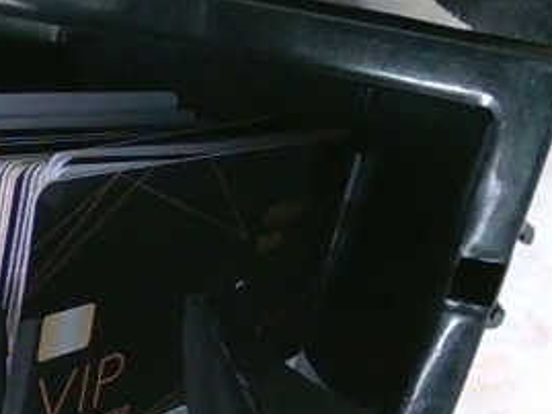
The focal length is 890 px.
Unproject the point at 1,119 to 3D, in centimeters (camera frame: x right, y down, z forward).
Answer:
(-4.9, -1.6, 15.3)

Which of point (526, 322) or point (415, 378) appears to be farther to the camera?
point (526, 322)

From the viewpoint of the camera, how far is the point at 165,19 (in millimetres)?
121

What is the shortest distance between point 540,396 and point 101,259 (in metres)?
0.141

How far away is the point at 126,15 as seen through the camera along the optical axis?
0.121m

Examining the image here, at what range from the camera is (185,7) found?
0.121 metres

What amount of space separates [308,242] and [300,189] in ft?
0.050

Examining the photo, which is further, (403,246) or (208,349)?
(403,246)

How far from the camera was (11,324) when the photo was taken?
0.434ft

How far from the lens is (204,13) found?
0.398ft

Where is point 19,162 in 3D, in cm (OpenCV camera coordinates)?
(-4.0, -0.7, 13.4)

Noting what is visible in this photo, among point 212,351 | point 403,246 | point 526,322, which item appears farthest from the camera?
point 526,322

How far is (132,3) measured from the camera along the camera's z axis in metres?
0.120

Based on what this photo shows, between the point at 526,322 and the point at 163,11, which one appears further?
the point at 526,322

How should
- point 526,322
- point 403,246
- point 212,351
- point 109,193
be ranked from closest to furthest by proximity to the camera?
point 212,351 → point 109,193 → point 403,246 → point 526,322

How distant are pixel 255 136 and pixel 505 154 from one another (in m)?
0.050

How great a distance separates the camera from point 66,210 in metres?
0.130

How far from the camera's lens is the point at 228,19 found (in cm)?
12.2

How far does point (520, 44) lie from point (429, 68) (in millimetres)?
13

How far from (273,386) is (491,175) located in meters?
0.050

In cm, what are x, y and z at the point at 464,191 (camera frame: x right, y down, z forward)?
(2.6, -0.2, 13.4)

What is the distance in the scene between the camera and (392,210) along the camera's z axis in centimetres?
16.8
